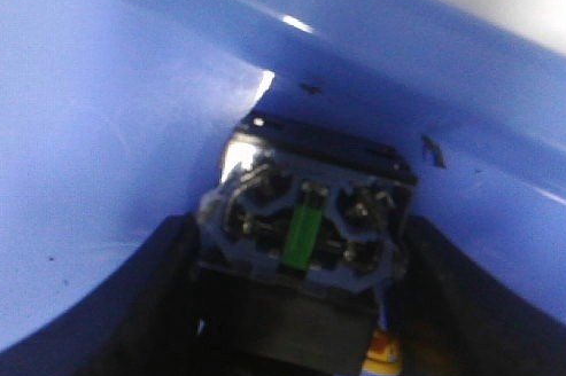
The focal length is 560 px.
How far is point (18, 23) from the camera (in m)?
0.13
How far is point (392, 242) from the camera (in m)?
0.10
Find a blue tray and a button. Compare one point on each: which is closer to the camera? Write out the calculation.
Blue tray: at (99, 106), depth ≈ 13.1 cm
Button: at (305, 220), depth ≈ 10.2 cm
Compare the depths: 10.2 < 13.1
Answer: button
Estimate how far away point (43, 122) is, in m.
0.13
